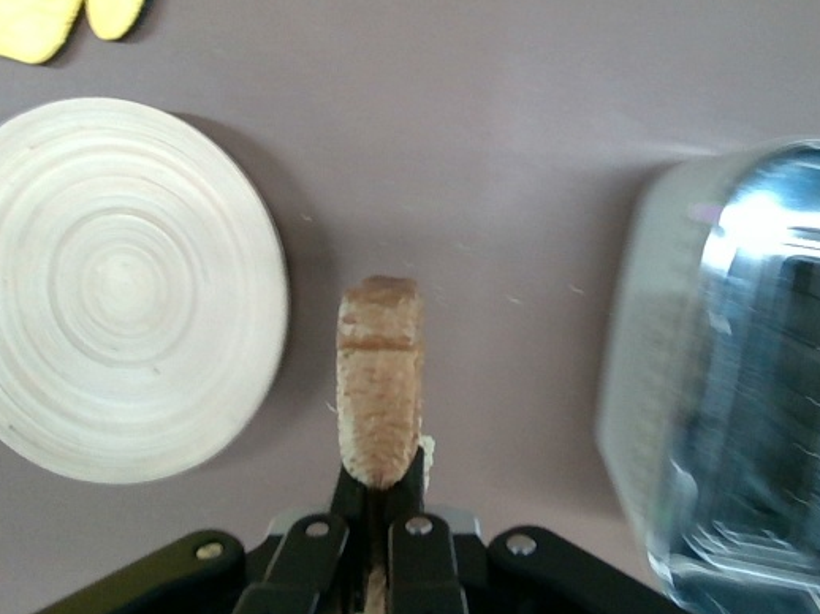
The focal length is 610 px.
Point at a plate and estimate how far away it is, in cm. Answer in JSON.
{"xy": [108, 291], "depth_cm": 50.6}
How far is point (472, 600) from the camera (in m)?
0.105
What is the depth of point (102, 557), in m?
0.544
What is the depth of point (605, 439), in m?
0.438
